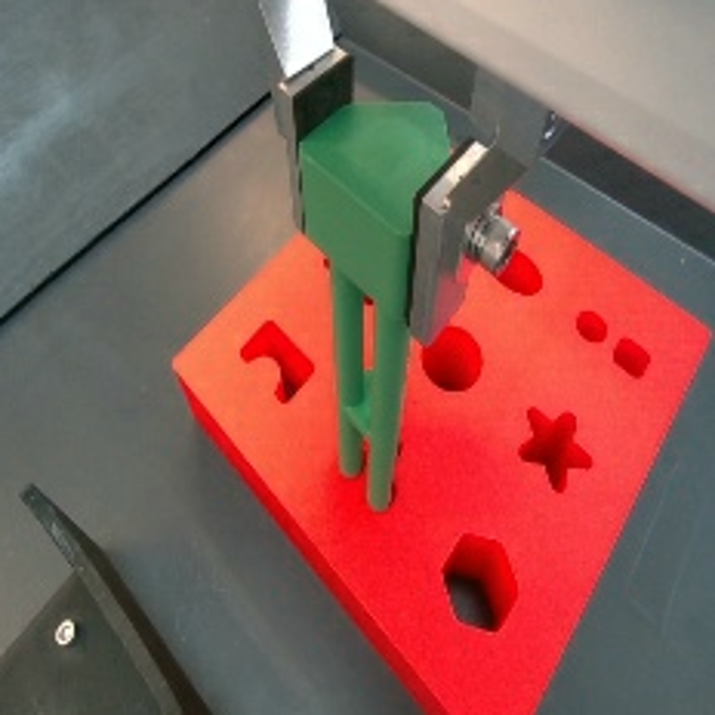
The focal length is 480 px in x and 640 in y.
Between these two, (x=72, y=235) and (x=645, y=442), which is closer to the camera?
(x=645, y=442)

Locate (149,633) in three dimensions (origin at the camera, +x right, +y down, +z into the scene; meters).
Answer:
(-0.104, 0.103, 0.236)

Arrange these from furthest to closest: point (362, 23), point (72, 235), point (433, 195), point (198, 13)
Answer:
point (362, 23) > point (198, 13) > point (72, 235) > point (433, 195)

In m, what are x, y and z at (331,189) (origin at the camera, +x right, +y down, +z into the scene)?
(-0.007, -0.032, 0.123)

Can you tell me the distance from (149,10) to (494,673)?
44.9 centimetres

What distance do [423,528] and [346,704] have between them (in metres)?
0.082

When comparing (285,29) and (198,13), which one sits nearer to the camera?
(285,29)

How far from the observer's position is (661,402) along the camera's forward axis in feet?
0.869

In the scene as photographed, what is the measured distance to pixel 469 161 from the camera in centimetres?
10.7

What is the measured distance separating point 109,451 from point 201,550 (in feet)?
0.274

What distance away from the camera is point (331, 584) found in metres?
0.255

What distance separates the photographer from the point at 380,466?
0.202 meters

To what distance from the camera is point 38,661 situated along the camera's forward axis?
0.815 feet

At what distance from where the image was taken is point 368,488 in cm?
22.9

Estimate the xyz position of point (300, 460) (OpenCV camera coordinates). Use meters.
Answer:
(-0.030, 0.041, 0.251)

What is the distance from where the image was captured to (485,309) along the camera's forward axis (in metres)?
0.292

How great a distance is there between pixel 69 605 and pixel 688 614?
342mm

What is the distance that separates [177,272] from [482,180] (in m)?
0.314

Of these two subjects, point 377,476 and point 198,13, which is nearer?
point 377,476

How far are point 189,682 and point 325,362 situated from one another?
5.72 inches

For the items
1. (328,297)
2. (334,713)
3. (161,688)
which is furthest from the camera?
(328,297)

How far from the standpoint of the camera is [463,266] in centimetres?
12.0

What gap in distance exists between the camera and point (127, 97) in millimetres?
395
